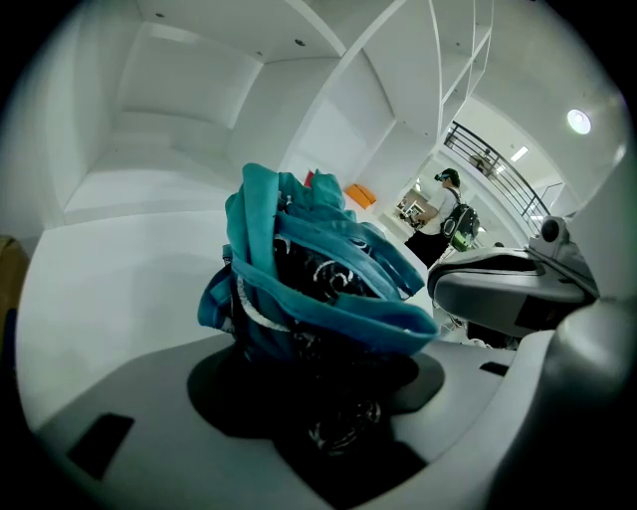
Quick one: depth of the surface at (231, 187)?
Looks like 22.5cm.
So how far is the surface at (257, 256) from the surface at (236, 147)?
Straight line: 32.6cm.
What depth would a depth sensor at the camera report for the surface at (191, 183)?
It's 17.8cm away.
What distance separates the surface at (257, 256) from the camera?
About 8.4cm from the camera.
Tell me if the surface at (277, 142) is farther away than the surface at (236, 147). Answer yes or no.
No
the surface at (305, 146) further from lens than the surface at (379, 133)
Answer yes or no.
No
